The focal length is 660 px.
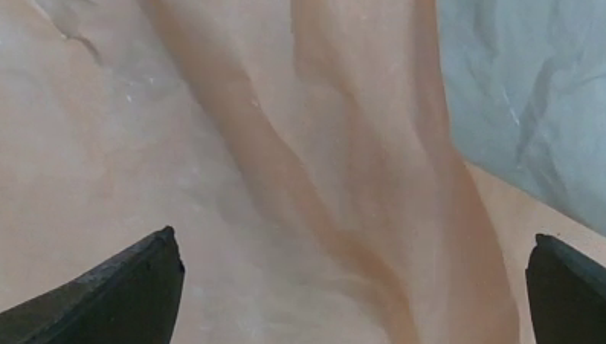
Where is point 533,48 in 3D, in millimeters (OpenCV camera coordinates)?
(74, -40, 205)

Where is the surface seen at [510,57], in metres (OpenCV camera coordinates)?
(0.066, -0.037, 0.205)

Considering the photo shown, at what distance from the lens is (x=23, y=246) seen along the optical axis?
0.192 meters

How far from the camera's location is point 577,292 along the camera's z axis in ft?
0.375

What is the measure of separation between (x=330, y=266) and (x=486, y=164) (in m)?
0.066

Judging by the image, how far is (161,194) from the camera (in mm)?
180

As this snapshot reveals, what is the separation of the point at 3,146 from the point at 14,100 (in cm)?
1.4

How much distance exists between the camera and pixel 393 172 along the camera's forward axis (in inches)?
7.37

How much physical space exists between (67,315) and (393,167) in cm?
10.9

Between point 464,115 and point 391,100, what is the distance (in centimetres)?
3.6

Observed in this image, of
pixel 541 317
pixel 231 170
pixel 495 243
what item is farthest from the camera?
pixel 495 243

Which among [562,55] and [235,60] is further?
[562,55]

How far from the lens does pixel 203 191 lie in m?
0.178

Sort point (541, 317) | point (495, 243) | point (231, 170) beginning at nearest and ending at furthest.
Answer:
point (541, 317) → point (231, 170) → point (495, 243)

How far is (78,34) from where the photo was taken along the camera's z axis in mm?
170

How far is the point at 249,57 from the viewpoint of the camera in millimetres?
177

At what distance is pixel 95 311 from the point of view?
0.104 meters

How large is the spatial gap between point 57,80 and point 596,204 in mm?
170

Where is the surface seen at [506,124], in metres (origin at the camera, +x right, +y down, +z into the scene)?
(0.066, -0.015, 0.210)

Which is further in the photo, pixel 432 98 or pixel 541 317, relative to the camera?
pixel 432 98

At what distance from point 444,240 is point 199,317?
0.241 ft

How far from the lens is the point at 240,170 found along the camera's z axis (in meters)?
0.177

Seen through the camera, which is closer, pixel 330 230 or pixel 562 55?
pixel 330 230
